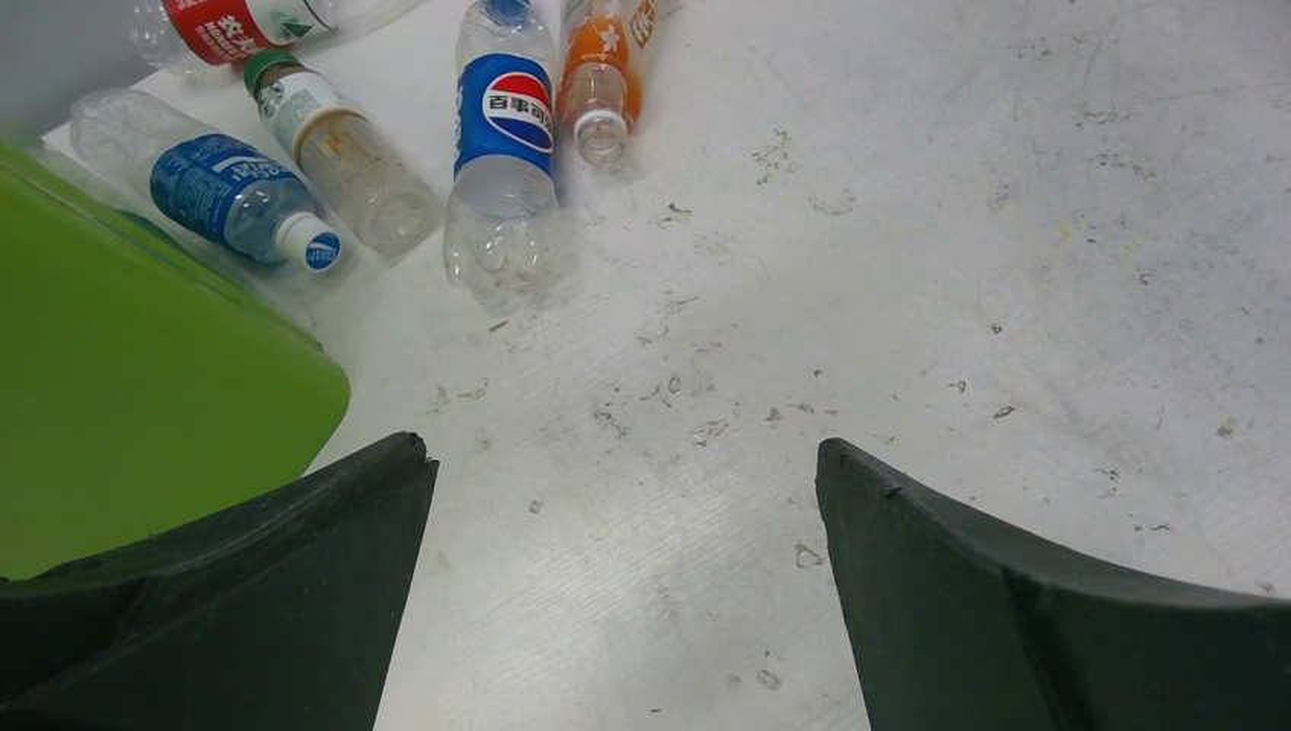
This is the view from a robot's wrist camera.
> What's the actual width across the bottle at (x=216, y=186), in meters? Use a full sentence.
The bottle at (x=216, y=186) has a width of 0.062 m.
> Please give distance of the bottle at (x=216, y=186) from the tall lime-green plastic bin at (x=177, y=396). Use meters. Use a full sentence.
Going straight from the bottle at (x=216, y=186) to the tall lime-green plastic bin at (x=177, y=396) covers 0.160 m.
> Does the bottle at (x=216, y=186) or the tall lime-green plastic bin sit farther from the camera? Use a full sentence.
Out of the bottle at (x=216, y=186) and the tall lime-green plastic bin, the one further from the camera is the bottle.
